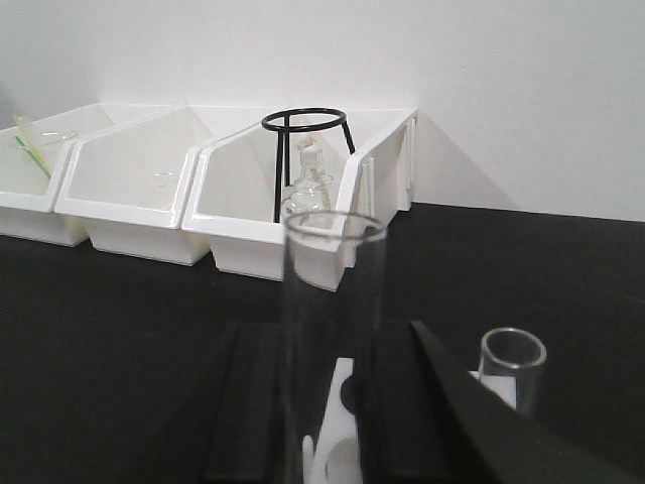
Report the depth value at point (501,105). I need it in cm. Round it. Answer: 52 centimeters
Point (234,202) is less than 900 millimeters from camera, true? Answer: yes
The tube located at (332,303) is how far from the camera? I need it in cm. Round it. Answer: 10 centimeters
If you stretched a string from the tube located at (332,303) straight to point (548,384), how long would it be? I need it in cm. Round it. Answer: 28 centimeters
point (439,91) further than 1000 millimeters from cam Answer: no
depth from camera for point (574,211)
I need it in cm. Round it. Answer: 53 centimeters
